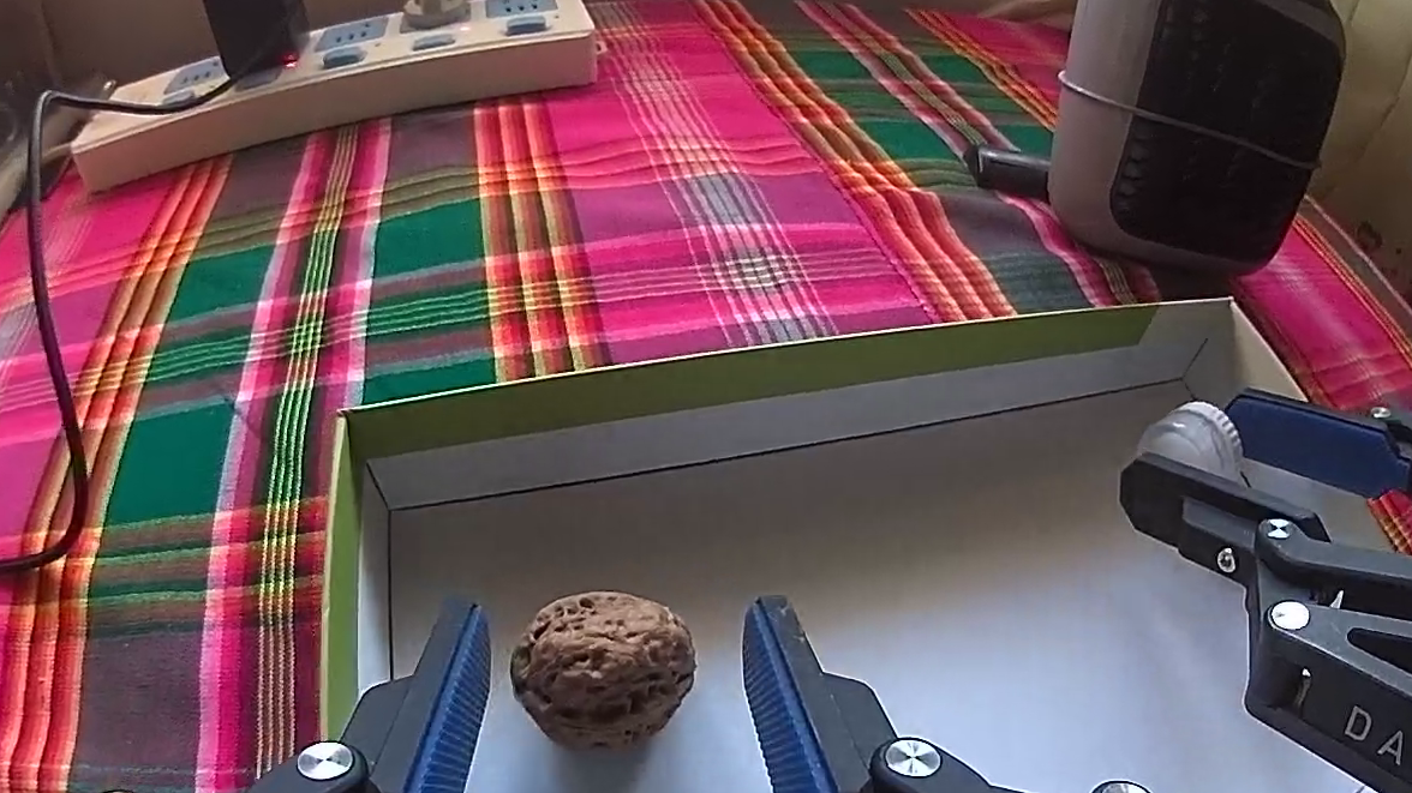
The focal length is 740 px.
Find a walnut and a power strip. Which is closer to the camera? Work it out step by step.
Walnut: at (603, 666), depth ≈ 11.3 cm
Power strip: at (524, 43), depth ≈ 27.9 cm
Comparison: 11.3 < 27.9
Answer: walnut
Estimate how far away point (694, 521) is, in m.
0.160
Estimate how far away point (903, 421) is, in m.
0.170
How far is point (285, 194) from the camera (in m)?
0.257
